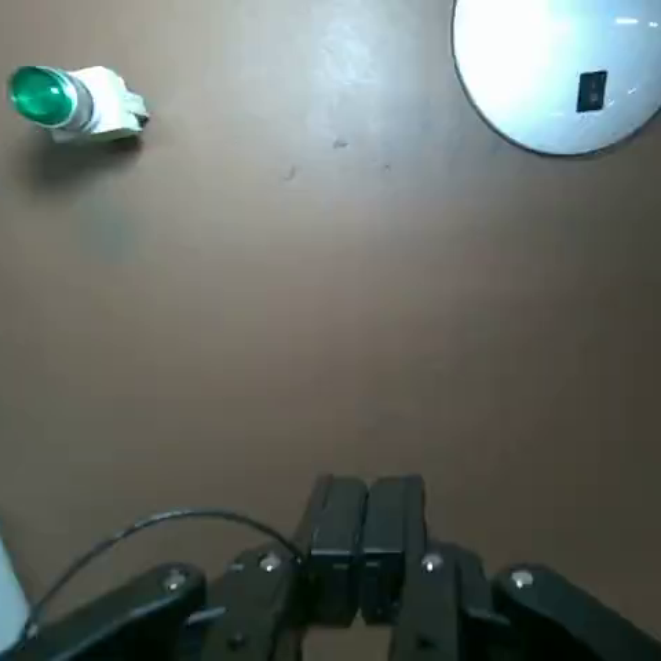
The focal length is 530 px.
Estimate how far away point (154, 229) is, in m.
0.336
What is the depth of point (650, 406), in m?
0.389
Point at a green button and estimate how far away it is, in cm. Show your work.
Pixel: (43, 97)
Edge pixels: (32, 121), (50, 70)
Size in pixels = √((50 − 32)² + (121 − 70)²) = 54 px
Physical size ≈ 2.4 cm
Distance = focal length × physical size ÷ size in pixels = 530 × 2.4 ÷ 54 = 23.6 cm
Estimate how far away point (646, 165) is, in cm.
33.8
